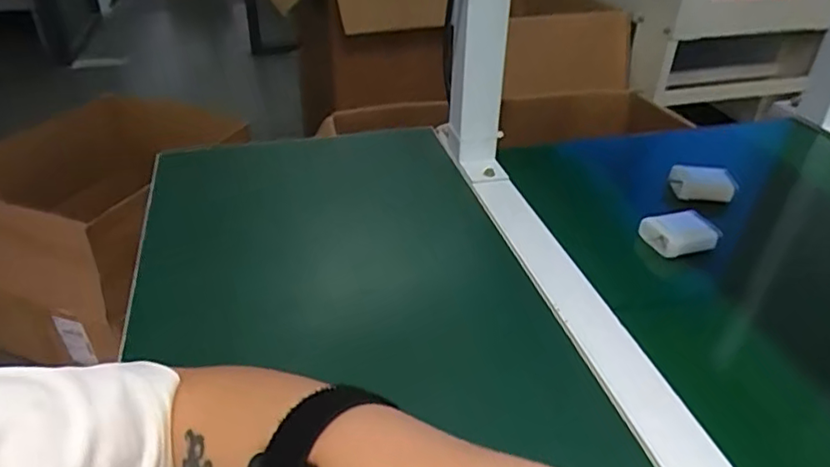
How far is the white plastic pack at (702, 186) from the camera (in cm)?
58.3
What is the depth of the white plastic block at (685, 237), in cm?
51.1
